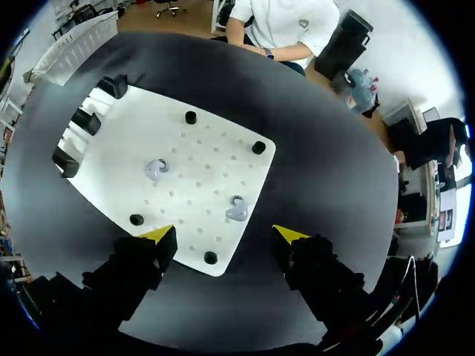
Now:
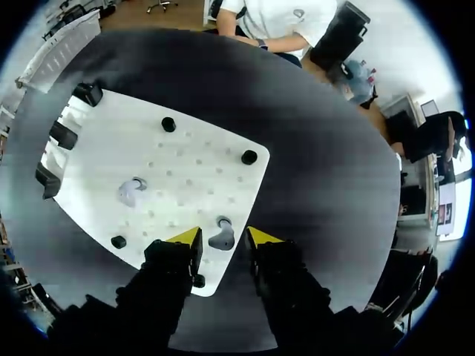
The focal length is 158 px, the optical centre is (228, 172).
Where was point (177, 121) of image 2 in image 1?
[198, 115]
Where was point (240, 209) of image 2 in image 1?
[251, 190]
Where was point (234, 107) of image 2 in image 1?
[245, 106]
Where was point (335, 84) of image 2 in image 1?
[338, 94]
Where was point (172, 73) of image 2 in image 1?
[191, 75]
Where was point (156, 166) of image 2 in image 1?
[179, 152]
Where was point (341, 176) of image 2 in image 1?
[339, 170]
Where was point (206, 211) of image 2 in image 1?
[221, 192]
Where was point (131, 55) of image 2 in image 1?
[151, 57]
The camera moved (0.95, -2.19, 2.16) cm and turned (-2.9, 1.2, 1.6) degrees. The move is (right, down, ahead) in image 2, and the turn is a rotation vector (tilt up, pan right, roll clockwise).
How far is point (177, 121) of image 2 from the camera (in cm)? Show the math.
In image 1: (198, 115)
Lens distortion: too large to triangulate
Estimated depth ≈ 14.3 cm
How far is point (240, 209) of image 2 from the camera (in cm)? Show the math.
In image 1: (251, 190)
Lens distortion: small
Without the rotation = (251, 190) rotated by (2.9, -1.2, -1.6) degrees = (248, 181)
Shift in y = 181 - 209 = -28 px
Pixels from centre = 181 - 172 = 9 px
Depth = (focal length * move down - pixels from centre * move ahead) / shift = (158 * (-2.19) - 9 * 2.16) / (-28) = (-346.02 - 19.44) / (-28) = -365.46 / (-28) = 13.1 cm
